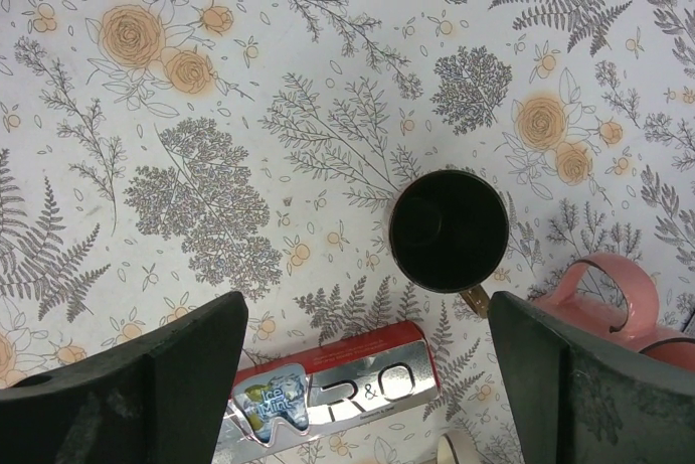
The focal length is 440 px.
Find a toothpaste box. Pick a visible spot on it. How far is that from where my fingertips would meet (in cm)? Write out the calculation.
Where the fingertips would meet: pixel (366, 300), depth ≈ 14.9 cm
Toothpaste box: pixel (337, 387), depth ≈ 28.5 cm
Forward = object depth - fingertip depth = 28.5 - 14.9 = 13.6 cm
Right of the fingertips ≈ -2.0 cm
Down from the fingertips ≈ 7.4 cm
Straight-line distance = √(forward² + right² + down²) = √(13.6² + (-2.0)² + 7.4²) = 15.6 cm
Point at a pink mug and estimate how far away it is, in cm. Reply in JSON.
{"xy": [630, 329], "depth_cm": 23.2}
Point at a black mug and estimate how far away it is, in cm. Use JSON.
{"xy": [449, 226], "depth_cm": 30.3}
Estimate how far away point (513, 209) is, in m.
0.33
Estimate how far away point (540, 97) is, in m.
0.32
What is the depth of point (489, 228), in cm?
25.1
